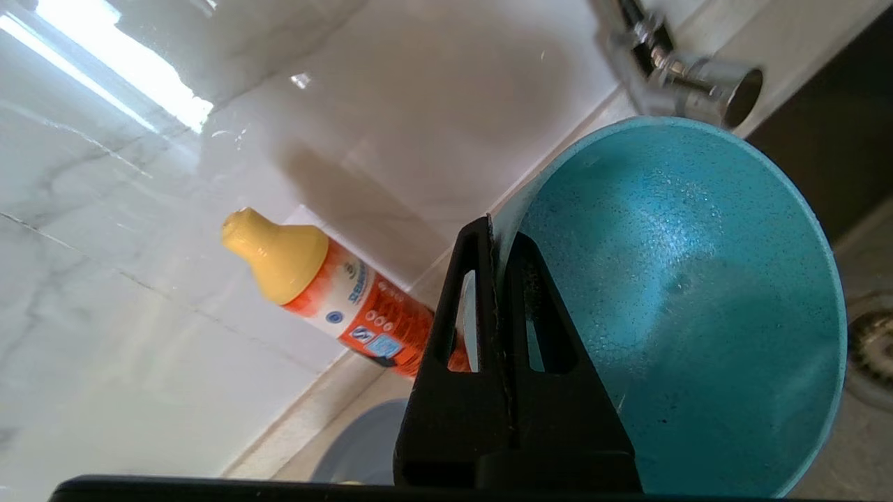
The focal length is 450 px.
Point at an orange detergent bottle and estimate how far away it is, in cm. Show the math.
Position in the image: (311, 276)
Opposite edges: (307, 320), (348, 251)
Span in the image = sqrt((348 - 307)^2 + (320 - 251)^2) = 80 px
Real span ≈ 5.5 cm
Depth = focal length * real span / span in the image = 450 * 5.5 / 80 = 30.9 cm
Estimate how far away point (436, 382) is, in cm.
8.4
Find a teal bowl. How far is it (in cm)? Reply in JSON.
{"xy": [671, 225], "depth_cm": 16.4}
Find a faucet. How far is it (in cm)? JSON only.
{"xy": [702, 88], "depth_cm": 32.2}
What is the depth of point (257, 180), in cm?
38.2
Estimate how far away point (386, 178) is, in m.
0.41
